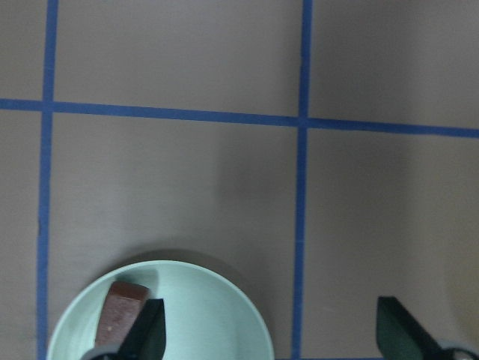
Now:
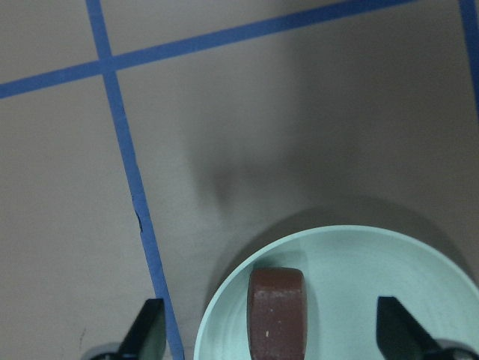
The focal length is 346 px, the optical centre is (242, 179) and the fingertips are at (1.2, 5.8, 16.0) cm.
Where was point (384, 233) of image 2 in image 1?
[215, 276]
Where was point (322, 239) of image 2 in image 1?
[173, 270]
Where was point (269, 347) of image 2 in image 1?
[109, 338]
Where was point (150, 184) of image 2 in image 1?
[55, 201]
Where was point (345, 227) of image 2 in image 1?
[190, 265]
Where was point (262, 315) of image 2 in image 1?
[108, 314]
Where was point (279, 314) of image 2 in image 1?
[121, 316]
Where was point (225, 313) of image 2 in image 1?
[87, 311]
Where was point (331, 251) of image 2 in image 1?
[178, 280]
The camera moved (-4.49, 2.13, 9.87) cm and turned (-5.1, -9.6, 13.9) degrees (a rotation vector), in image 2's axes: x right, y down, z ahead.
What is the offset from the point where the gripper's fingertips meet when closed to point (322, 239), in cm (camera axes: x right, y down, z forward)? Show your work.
Same point in image 1: (173, 270)
Lens distortion: small
With the camera's turn undone = (173, 270) rotated by (5.1, 9.6, -13.9) degrees = (251, 243)
Shift in x = 251 - 322 = -71 px
Pixels from centre = 251 - 242 = 9 px
Depth = (focal length * move right - pixels from centre * move ahead) / shift = (346 * (-4.49) - 9 * 9.87) / (-71) = (-1553.54 - 88.83) / (-71) = -1642.37 / (-71) = 23.1 cm
Right of the camera = (x - centre x) * depth / focal length = (322 - 242) * 23.1 / 346 = 5.3 cm
Down from the camera = (y - centre y) * depth / focal length = (239 - 179) * 23.1 / 346 = 4.0 cm
Offset = (right, down, depth) - fingertips = (5.3, 4.0, 23.1) - (1.2, 5.8, 16.0) = (4.1, -1.8, 7.1) cm
Between the fingers? no
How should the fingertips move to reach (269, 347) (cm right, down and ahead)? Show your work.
Same point in image 1: (109, 338)
Lens distortion: small
With the camera's turn undone = (109, 338) rotated by (5.1, 9.6, -13.9) degrees = (210, 315)
Shift in x = 210 - 269 = -59 px
Pixels from centre = 210 - 242 = -32 px
Depth = (focal length * move right - pixels from centre * move ahead) / shift = (346 * (-4.49) - (-32) * 9.87) / (-59) = (-1553.54 - (-315.84)) / (-59) = -1237.7 / (-59) = 21.0 cm
Right of the camera = (x - centre x) * depth / focal length = (269 - 242) * 21.0 / 346 = 1.6 cm
Down from the camera = (y - centre y) * depth / focal length = (347 - 179) * 21.0 / 346 = 10.2 cm
Offset = (right, down, depth) - fingertips = (1.6, 10.2, 21.0) - (1.2, 5.8, 16.0) = (0.4, 4.4, 5.0) cm
Between the fingers? no
